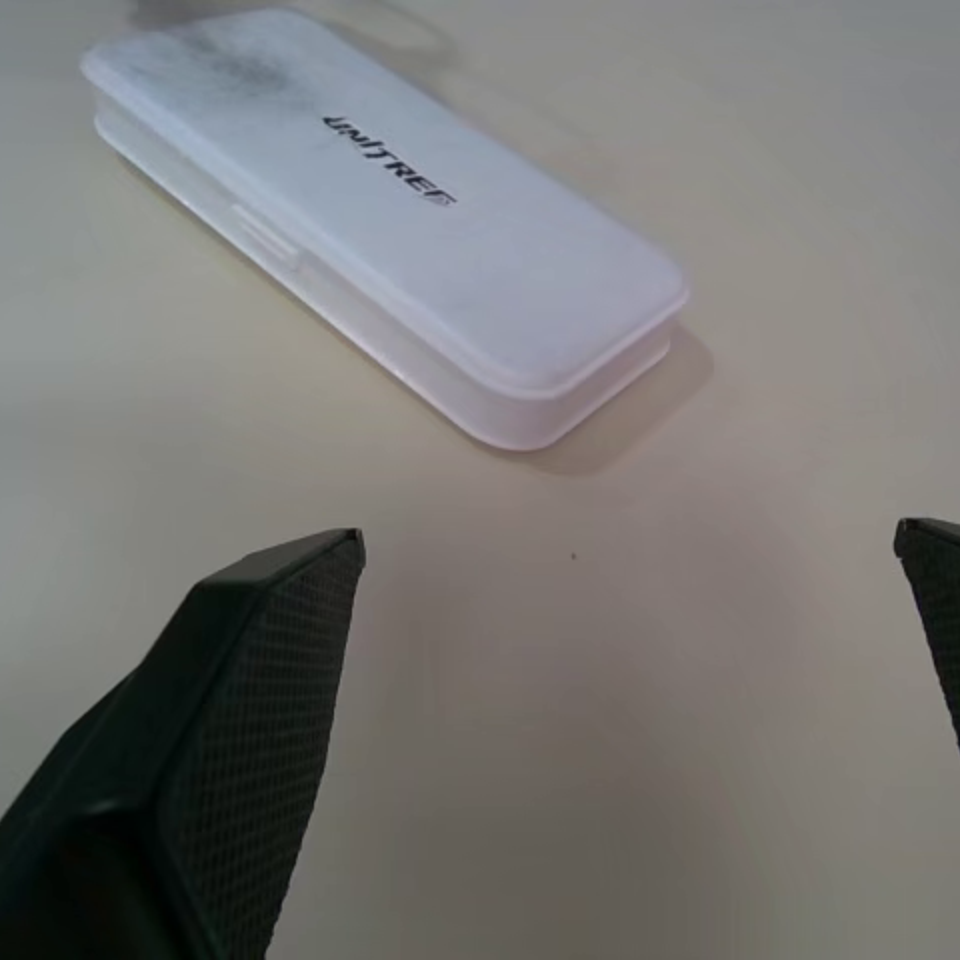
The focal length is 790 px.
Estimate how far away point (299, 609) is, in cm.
8.0
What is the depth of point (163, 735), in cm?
5.8
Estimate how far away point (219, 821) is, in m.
0.062
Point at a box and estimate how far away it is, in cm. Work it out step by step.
Position in the image: (393, 209)
Edge pixels: (119, 37), (627, 385)
Size in the image = √((627 − 119)² + (385 − 37)²) = 616 px
Real size ≈ 17.6 cm
Distance = focal length × real size / size in the image = 790 × 17.6 / 616 = 22.6 cm
